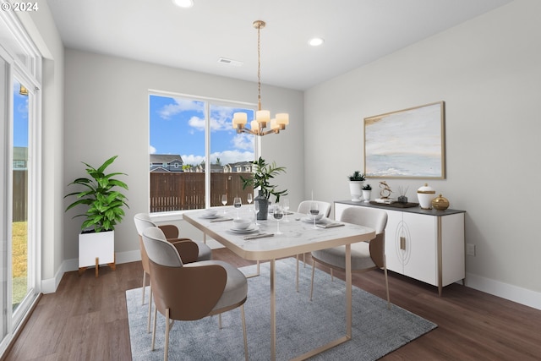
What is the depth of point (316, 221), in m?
2.41
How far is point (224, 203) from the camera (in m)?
2.81
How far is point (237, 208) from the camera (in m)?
2.75
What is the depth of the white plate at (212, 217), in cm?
265.4
